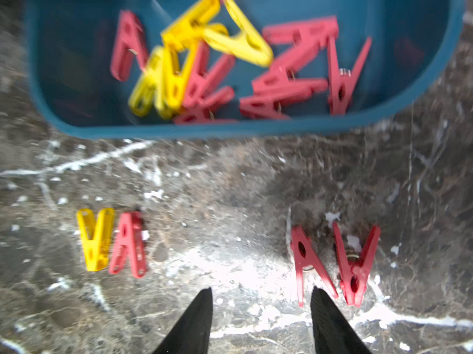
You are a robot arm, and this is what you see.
### From the camera's view, which side of the yellow clothespin at (95, 229) faces away from the red clothespin at (355, 269), right or left, so a sideways reach there won't hit the red clothespin at (355, 269)?
left

### Of the left or right border of the picture, which does the red clothespin at (355, 269) sit away from?
left

### Suppose a grasp at the current spot misses the yellow clothespin at (95, 229). Seen from the camera, which side of the empty grasp is the yellow clothespin at (95, 229) on, right or left?
left

